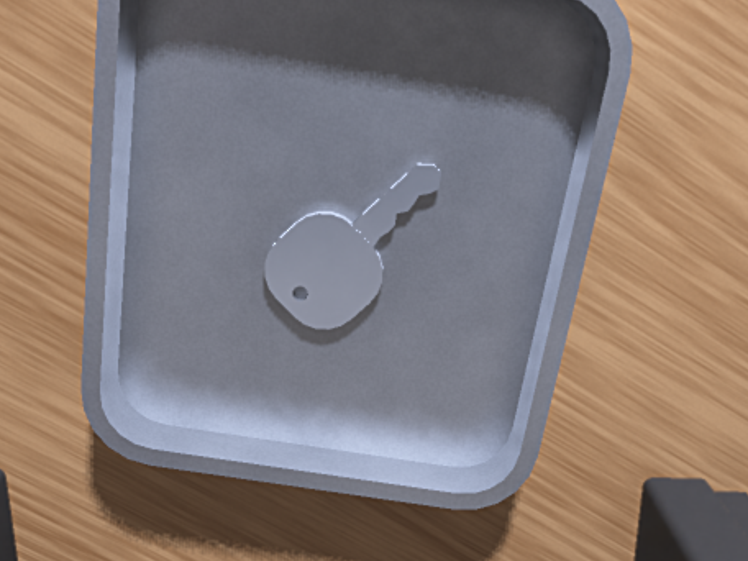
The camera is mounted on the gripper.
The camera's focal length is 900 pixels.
the point at (143, 424) sideways correction: left by 58 mm
the point at (115, 379) L/R of the gripper: left
Gripper-view vertical move to the tray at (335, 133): up
